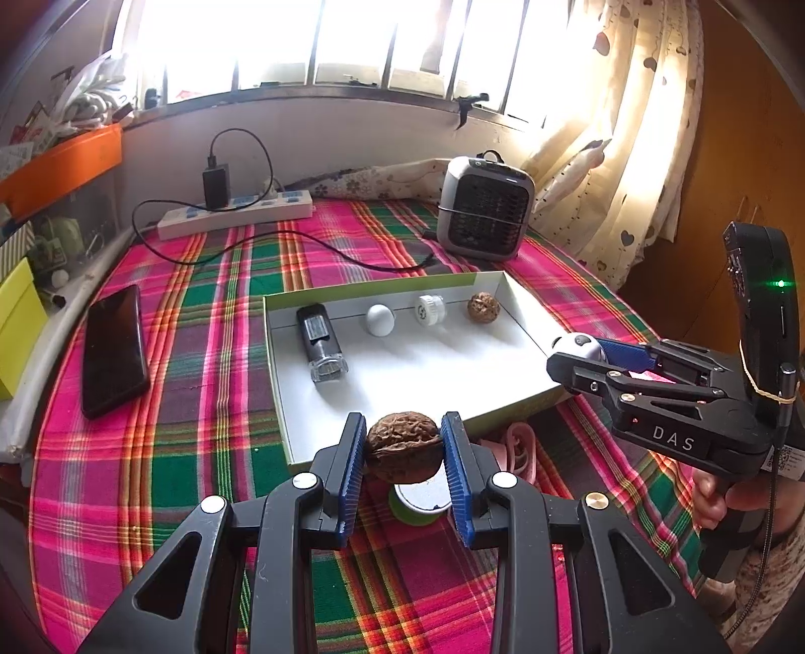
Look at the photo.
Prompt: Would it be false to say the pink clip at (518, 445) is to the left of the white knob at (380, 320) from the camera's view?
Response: yes

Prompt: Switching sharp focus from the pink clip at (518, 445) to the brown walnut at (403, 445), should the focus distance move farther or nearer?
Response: nearer

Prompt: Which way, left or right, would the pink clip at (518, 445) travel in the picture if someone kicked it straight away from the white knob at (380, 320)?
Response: right

